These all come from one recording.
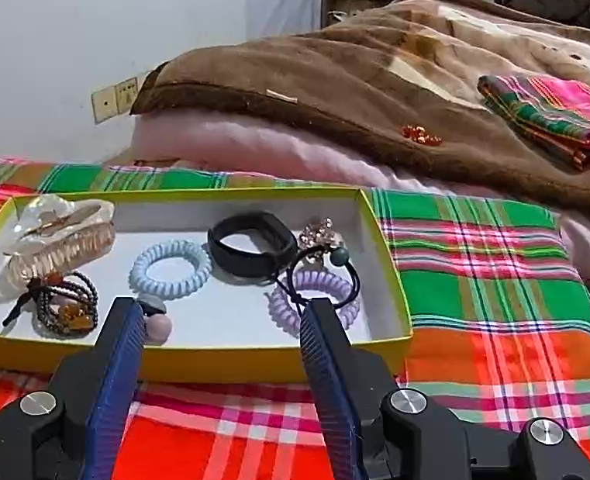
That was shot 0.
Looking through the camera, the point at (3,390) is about 23 cm away.
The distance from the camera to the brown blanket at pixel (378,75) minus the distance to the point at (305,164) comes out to 14 cm.
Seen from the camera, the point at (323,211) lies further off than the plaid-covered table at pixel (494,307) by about 6 cm.
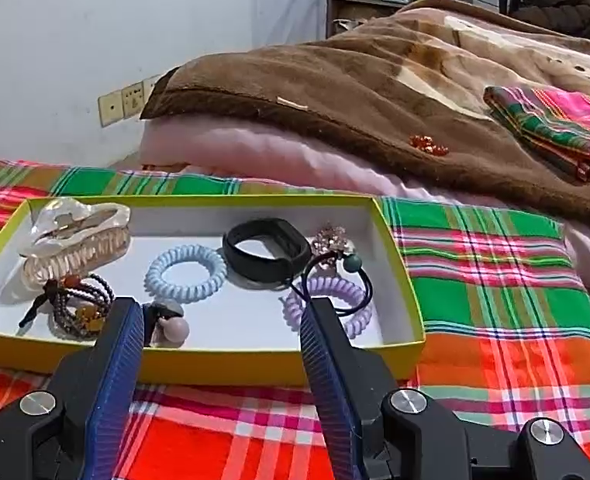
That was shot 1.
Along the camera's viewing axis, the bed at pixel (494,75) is 86 cm out.
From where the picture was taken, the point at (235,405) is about 25 cm away.
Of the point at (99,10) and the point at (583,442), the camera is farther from the point at (99,10).
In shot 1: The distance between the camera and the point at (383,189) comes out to 53 cm.
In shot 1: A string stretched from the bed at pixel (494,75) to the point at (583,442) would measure 81 cm.
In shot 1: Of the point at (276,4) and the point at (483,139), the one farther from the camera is the point at (276,4).
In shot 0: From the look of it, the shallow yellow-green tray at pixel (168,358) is 23 cm from the camera.
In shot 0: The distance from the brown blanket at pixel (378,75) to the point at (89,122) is 88 cm.
